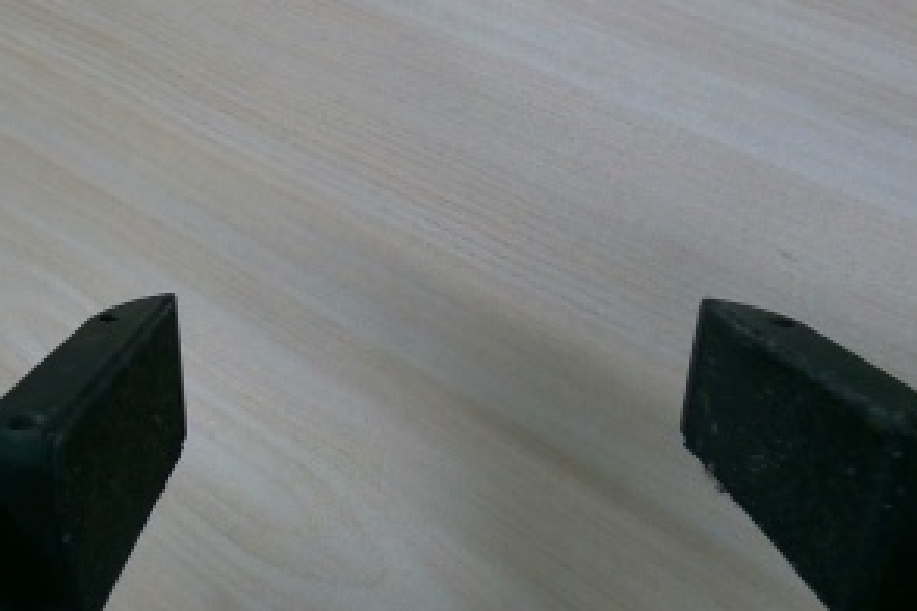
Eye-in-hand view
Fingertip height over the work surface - 2.2in
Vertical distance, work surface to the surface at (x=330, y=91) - 0.0in
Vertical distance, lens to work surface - 6.6in
